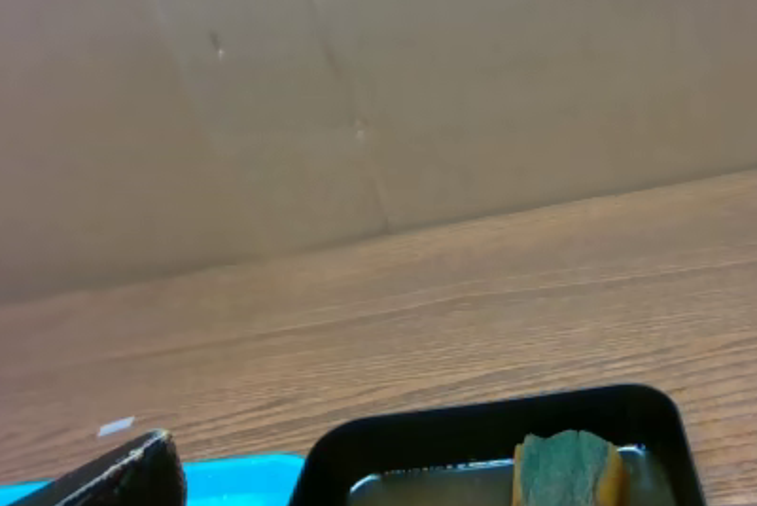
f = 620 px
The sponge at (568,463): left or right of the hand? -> Right, as far as I can tell.
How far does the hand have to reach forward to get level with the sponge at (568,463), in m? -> 0.144 m or so.
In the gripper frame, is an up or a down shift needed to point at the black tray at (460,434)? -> Move the gripper down.
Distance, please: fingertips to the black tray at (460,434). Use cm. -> Estimated at 24.2 cm.
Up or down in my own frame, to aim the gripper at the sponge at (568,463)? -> The gripper should go down.
